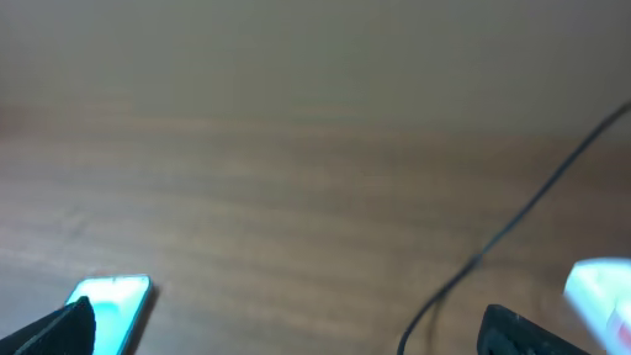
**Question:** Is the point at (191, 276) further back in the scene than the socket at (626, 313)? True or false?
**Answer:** True

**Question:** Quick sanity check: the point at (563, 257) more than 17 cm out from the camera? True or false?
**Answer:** True

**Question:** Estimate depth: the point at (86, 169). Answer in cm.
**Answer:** Somewhere near 52.9 cm.

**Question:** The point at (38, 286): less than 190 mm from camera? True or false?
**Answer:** False

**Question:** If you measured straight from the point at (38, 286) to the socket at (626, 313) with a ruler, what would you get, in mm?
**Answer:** Roughly 438 mm in a straight line.

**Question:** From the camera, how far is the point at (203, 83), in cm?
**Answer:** 65.1 cm or so.

